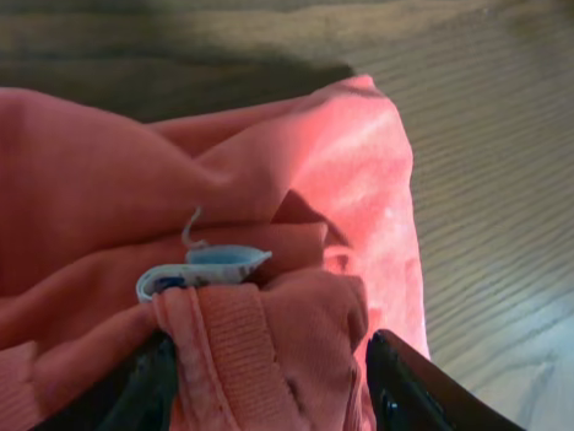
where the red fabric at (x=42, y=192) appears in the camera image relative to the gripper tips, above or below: above
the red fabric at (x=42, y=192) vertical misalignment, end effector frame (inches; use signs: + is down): -1.0
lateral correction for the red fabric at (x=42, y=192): left
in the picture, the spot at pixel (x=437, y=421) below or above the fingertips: below
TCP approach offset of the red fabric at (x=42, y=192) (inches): 1.4
